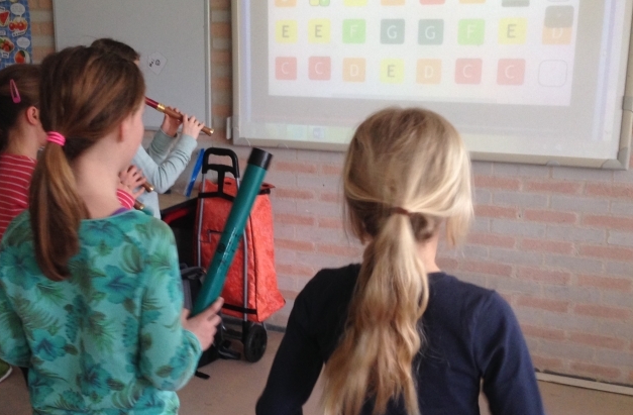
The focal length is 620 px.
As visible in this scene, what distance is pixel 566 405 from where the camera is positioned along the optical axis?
2489 millimetres

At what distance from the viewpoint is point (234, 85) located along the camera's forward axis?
289cm

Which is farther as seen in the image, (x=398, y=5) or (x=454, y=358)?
(x=398, y=5)

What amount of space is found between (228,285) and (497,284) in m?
1.18

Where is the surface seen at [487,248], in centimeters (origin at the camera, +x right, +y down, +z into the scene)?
(73, 18, 268)

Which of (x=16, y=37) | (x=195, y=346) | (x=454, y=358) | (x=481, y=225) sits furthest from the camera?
(x=16, y=37)

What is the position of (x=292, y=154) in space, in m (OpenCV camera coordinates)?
(-0.11, -0.25, 2.91)

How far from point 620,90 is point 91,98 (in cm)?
203

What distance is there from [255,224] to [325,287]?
1.76 meters

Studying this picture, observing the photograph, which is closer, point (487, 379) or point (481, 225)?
point (487, 379)

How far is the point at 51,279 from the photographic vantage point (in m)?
1.05

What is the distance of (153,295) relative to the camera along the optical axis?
1.05 m

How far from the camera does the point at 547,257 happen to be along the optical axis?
260 centimetres

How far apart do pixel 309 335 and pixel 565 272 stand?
189cm

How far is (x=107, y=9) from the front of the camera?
10.1ft

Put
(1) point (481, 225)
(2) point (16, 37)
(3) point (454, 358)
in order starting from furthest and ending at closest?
(2) point (16, 37) > (1) point (481, 225) > (3) point (454, 358)

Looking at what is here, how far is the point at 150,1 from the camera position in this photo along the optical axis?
9.81 feet

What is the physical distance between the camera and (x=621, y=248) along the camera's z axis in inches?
98.6

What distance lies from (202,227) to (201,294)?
5.88ft

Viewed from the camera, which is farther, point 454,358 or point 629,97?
point 629,97

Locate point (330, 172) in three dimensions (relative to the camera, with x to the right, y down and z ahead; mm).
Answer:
(65, -163, 2870)

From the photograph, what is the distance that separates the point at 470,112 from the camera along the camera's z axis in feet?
8.44

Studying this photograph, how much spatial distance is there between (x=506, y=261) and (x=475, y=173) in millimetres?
401
